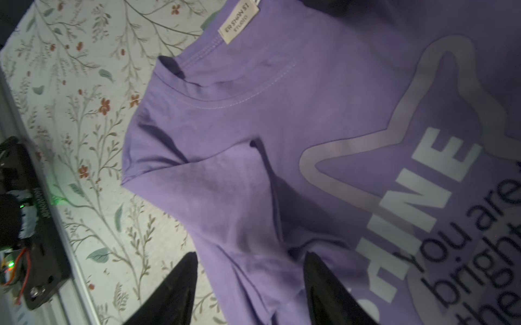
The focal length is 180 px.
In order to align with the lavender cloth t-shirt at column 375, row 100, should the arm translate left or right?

right

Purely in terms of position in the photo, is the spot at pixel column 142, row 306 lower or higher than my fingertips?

lower

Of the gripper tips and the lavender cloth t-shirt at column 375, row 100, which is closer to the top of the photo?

the lavender cloth t-shirt at column 375, row 100

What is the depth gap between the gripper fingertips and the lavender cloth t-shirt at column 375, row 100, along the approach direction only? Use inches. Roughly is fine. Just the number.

3

